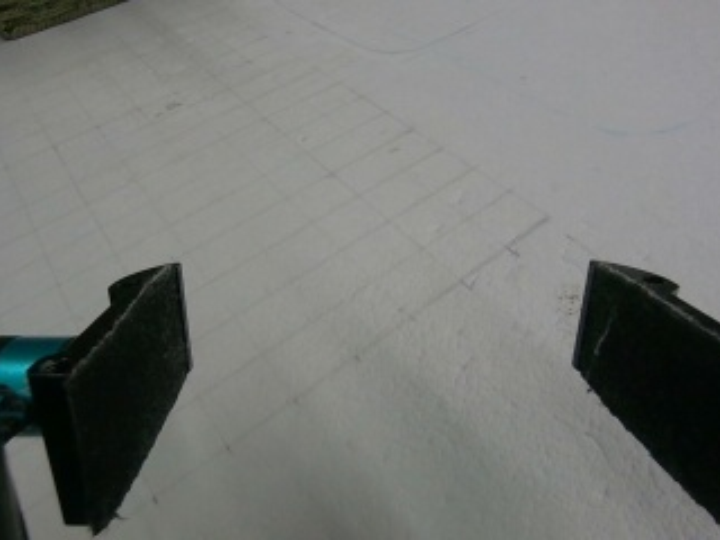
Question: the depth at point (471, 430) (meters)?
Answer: About 0.142 m

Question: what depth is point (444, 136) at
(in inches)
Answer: About 9.0 in

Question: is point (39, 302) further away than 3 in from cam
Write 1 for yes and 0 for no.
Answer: 1

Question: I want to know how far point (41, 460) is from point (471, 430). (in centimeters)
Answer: About 12.5 cm

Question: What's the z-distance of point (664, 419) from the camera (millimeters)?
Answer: About 79 mm

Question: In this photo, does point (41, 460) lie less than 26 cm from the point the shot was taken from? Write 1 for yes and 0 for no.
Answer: 1

